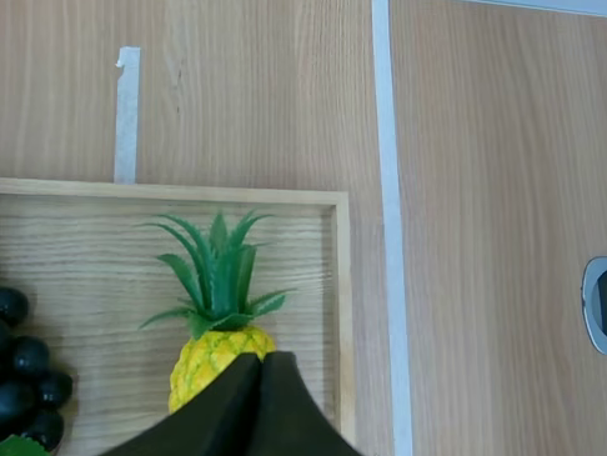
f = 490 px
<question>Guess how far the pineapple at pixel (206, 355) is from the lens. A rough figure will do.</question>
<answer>0.22 metres</answer>
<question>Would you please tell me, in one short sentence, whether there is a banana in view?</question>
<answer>No, there is no banana in view.</answer>
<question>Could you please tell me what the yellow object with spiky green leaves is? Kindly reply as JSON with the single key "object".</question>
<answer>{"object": "pineapple"}</answer>
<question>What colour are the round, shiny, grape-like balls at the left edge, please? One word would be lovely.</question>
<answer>Black</answer>
